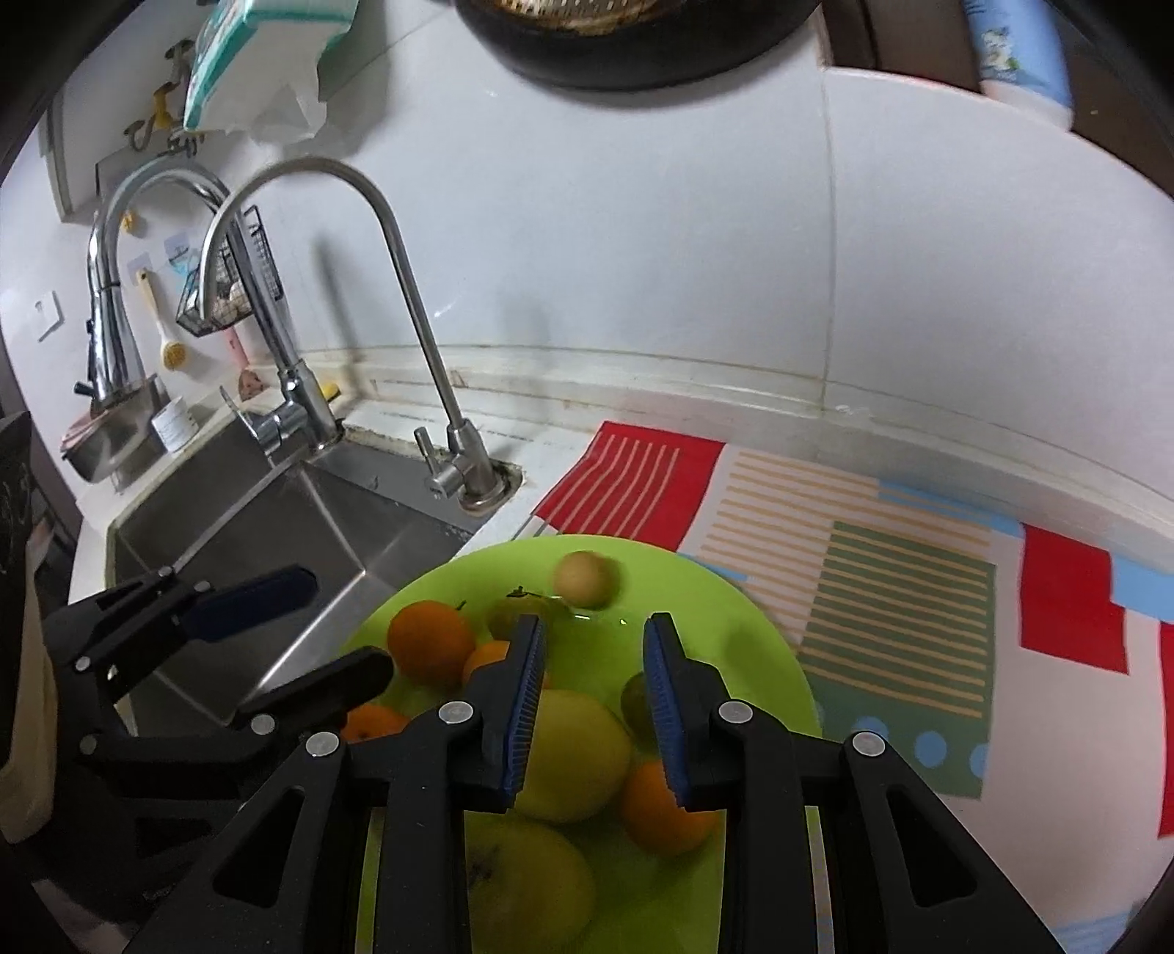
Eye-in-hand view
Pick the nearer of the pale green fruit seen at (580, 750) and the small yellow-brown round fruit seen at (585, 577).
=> the pale green fruit
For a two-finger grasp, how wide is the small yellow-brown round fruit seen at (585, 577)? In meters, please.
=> roughly 0.032 meters
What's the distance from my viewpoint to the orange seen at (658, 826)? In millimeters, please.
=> roughly 115 millimeters
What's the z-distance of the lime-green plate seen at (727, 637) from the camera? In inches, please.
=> roughly 7.0 inches
